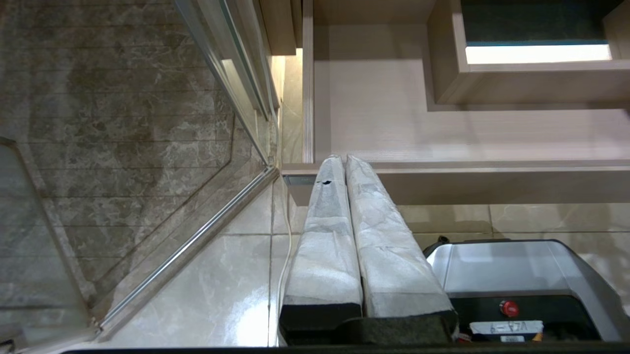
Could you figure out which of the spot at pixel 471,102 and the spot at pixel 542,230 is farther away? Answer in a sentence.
That's the spot at pixel 542,230.

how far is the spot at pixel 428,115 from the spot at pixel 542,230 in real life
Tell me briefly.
Somewhere around 48.9 cm.

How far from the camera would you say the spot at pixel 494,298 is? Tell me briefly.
Around 56.7 cm.

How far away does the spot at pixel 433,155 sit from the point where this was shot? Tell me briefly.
Estimated at 61.5 cm.

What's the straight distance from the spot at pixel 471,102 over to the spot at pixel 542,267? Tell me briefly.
About 33.6 cm, straight-line.

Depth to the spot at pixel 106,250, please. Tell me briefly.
Roughly 80.4 cm from the viewpoint.

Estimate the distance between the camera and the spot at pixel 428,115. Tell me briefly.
63.5 cm from the camera.

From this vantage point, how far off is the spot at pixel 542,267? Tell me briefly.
Close to 58.0 cm.

